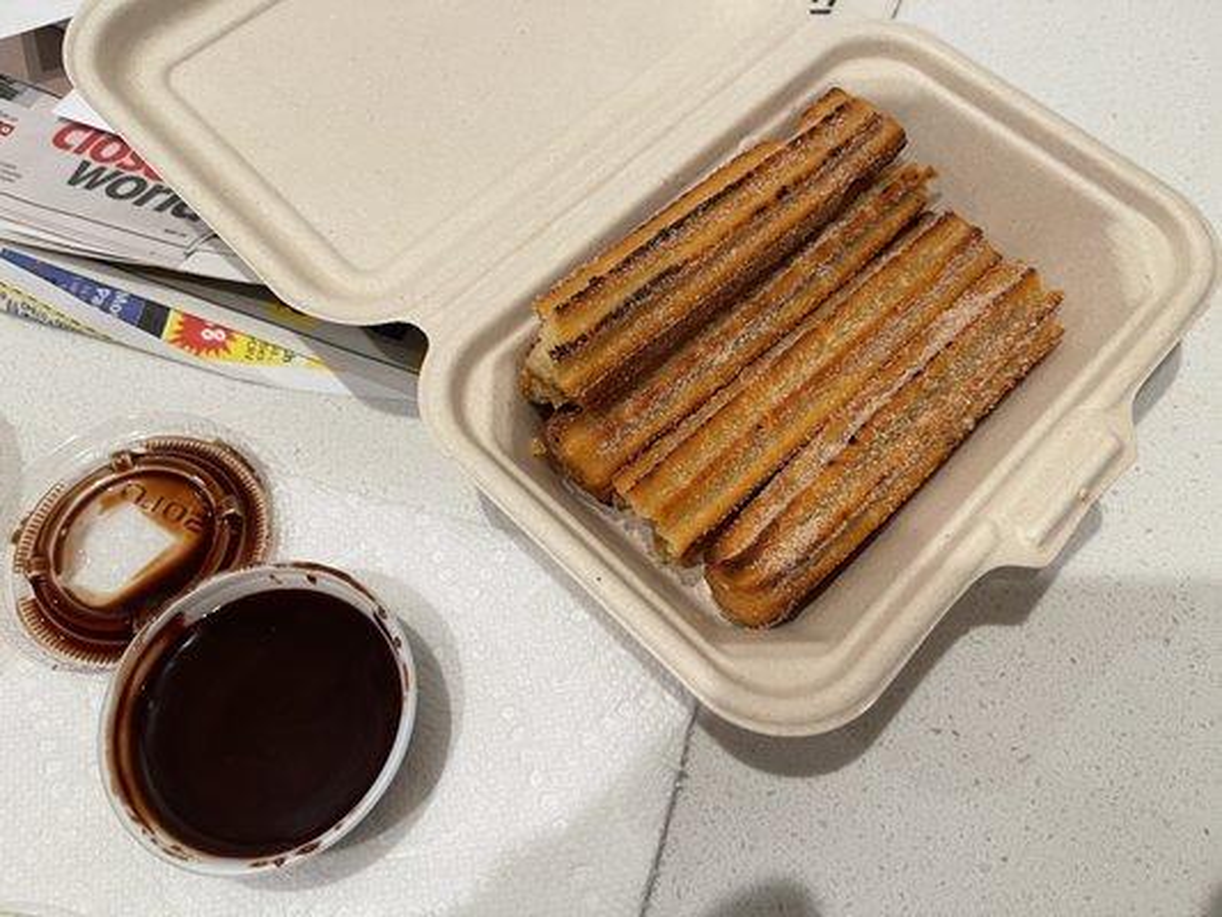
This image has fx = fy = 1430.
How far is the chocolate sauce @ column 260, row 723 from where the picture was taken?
approximately 32.9 centimeters
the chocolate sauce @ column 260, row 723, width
approximately 6.9 centimeters
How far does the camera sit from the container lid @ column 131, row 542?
approximately 36.7 centimeters
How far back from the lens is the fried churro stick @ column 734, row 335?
approximately 34.8 centimeters
